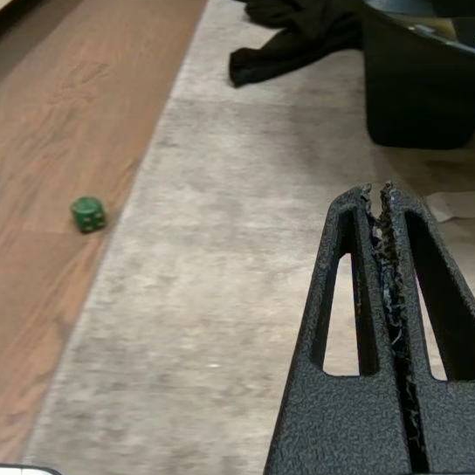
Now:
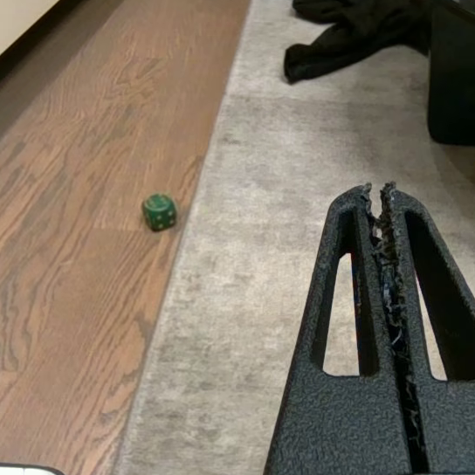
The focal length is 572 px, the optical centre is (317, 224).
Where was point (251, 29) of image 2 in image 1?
[203, 33]
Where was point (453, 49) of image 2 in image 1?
[385, 51]
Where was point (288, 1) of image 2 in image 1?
[242, 6]
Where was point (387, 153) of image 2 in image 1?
[326, 155]
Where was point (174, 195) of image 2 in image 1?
[106, 197]
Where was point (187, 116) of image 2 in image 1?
[129, 120]
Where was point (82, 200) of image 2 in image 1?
[13, 203]
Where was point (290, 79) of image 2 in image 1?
[235, 83]
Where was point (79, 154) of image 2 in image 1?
[15, 157]
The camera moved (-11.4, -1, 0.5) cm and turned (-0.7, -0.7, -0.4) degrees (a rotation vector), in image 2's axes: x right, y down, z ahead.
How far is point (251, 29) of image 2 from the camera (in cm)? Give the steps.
Match in image 1: (203, 33)
Lens distortion: small
Without the rotation = (203, 33) rotated by (0.7, 0.7, 0.4) degrees = (211, 25)
Disparity in x = 211 - 251 = -40 px
Pixels from centre = 211 - 317 = -106 px
Depth = (focal length * move right - pixels from centre * move ahead) / disparity = (572 * (-11.4) - (-106) * 0.5) / (-40) = (-6520.8 - (-53)) / (-40) = -6467.8 / (-40) = 161.7 cm
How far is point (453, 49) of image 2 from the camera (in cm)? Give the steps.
Match in image 1: (385, 51)
Lens distortion: small
Without the rotation = (385, 51) rotated by (0.7, 0.7, 0.4) degrees = (394, 44)
Disparity in x = 394 - 453 = -59 px
Pixels from centre = 394 - 317 = 77 px
Depth = (focal length * move right - pixels from centre * move ahead) / disparity = (572 * (-11.4) - 77 * 0.5) / (-59) = (-6520.8 - 38.5) / (-59) = -6559.3 / (-59) = 111.2 cm
